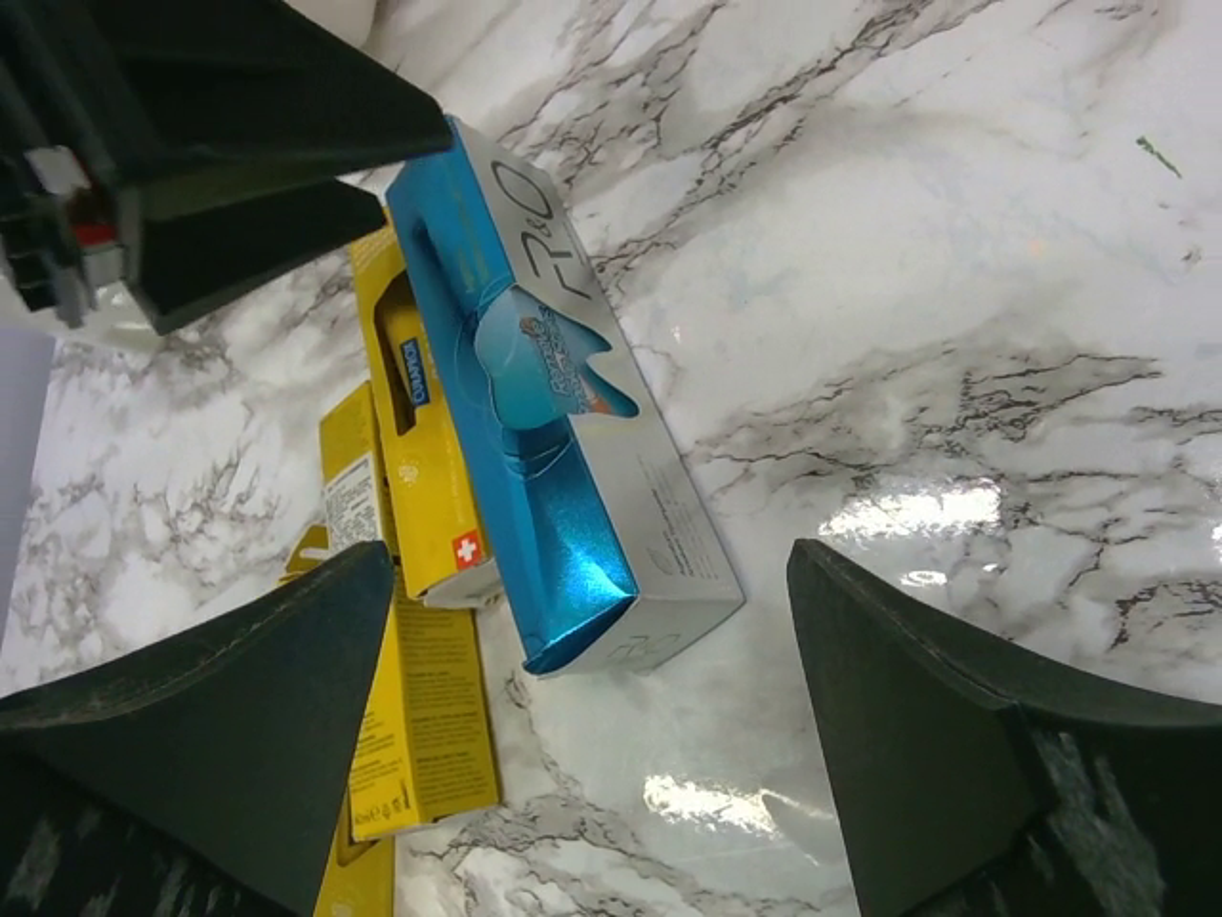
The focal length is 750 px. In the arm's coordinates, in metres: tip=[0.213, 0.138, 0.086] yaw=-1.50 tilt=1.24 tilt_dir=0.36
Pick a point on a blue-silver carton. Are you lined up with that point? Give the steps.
Blue-silver carton: at (617, 574)
Spot straight below the gripper: (765, 588)
Error right in the image ~ -0.015 m
Error up in the image ~ 0.001 m
Image right, in the arm's axes = (cos(yaw), sin(yaw)) = (cos(-1.50), sin(-1.50)) = (0.071, -0.997)
Image up, in the arm's axes = (-sin(yaw), cos(yaw)) = (0.997, 0.071)
Move = error right * image right + error up * image up = -0.015 * (0.071, -0.997) + 0.001 * (0.997, 0.071) = (0.000, 0.015) m
New position = tip + move = (0.213, 0.138) + (0.000, 0.015) = (0.213, 0.153) m
Distance to move = sqrt(0.000**2 + 0.015**2) = 0.015 m
Lined up (within 0.02 m)? 0.015 < 0.02, so yes
